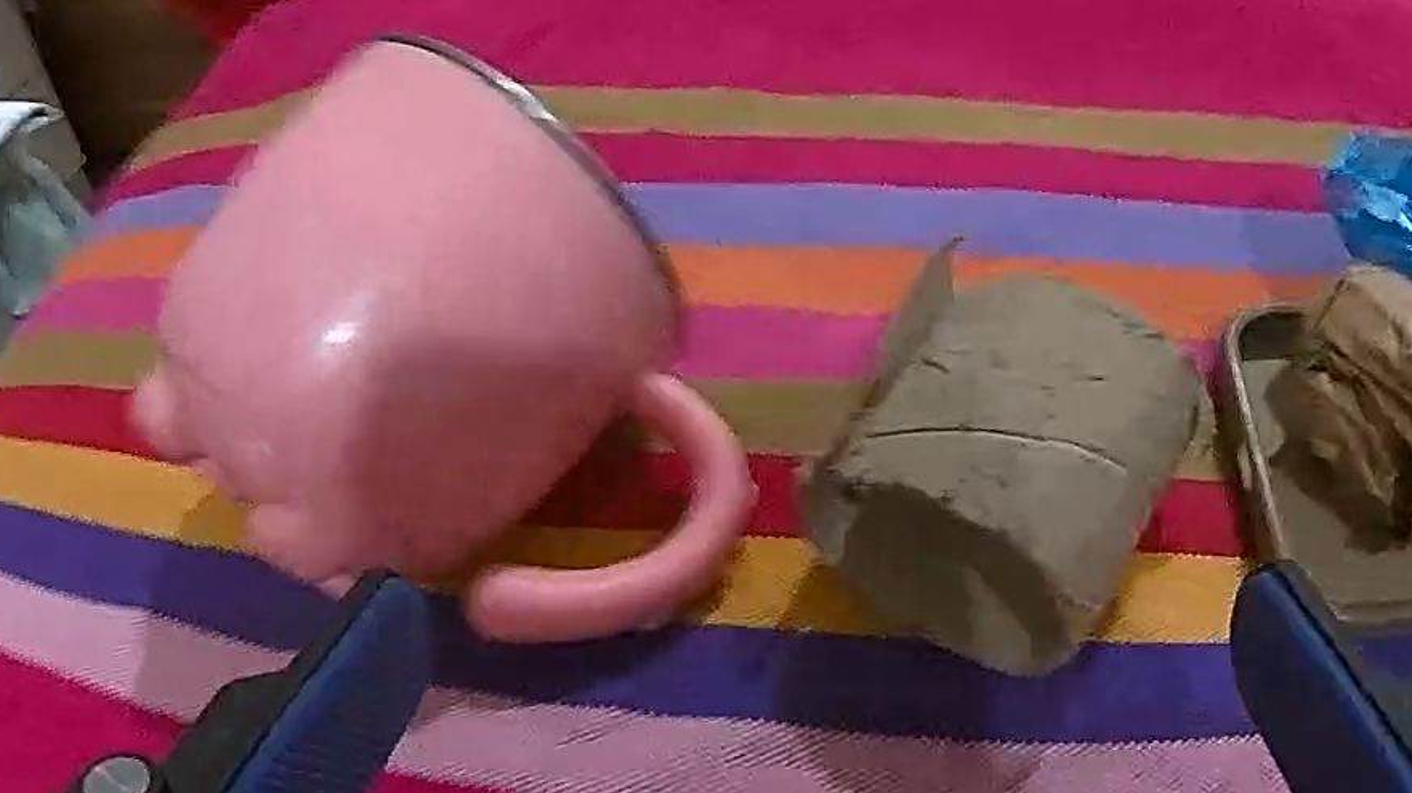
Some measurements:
### From this vantage point, how far off is the pink cup at (427,298)? Report lengths in inches. Reply in plain English.
The pink cup at (427,298) appears at a camera distance of 5.1 in.

### What would you say the width of the brown roll at (1015,442) is? Report lengths in inches. Reply in plain English.
The span of the brown roll at (1015,442) from edge to edge is 1.8 in.

### Find the distance between the brown roll at (1015,442) and the camera. Report lengths in inches. Reply in plain English.
In camera coordinates, the brown roll at (1015,442) has a depth of 5.4 in.

